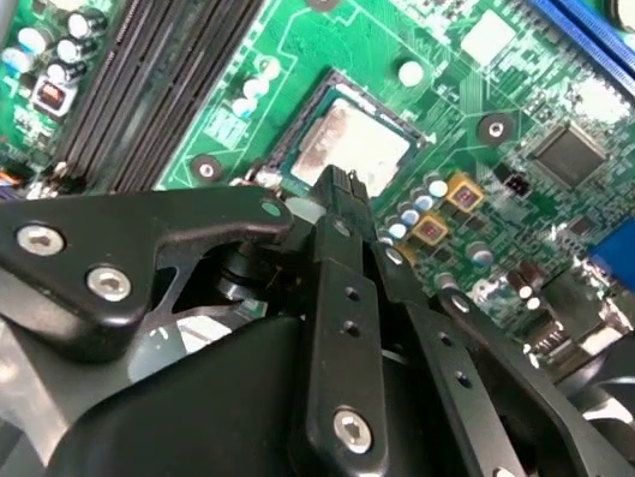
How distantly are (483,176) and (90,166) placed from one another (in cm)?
14.7

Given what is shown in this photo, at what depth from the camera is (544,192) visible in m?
0.18

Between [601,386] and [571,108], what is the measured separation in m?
0.09

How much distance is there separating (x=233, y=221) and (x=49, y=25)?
11.1 cm

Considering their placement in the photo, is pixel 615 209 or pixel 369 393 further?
pixel 615 209

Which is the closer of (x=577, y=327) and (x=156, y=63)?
(x=156, y=63)

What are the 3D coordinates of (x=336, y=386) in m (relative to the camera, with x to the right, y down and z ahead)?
(0.003, 0.021, 0.069)

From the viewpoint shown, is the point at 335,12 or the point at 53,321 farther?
the point at 335,12

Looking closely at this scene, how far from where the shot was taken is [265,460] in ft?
0.20

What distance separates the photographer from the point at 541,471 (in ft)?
0.30

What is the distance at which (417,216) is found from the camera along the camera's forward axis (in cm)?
17.8

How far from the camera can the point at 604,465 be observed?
0.09m

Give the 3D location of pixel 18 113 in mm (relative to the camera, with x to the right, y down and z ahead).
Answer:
(-111, -46, 171)

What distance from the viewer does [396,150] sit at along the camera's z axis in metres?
0.17

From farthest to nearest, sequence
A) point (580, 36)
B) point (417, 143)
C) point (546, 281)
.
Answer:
point (546, 281)
point (417, 143)
point (580, 36)

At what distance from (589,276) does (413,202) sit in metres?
0.08

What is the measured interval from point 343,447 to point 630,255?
0.16 meters

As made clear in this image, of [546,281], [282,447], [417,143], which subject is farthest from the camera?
[546,281]

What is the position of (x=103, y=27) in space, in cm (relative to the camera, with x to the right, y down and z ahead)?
(-7.0, -7.0, 15.3)

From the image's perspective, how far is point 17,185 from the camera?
17.6 centimetres

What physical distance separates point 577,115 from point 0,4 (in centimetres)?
20.5

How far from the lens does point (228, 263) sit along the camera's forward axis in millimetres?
110

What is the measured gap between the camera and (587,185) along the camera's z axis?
178 millimetres
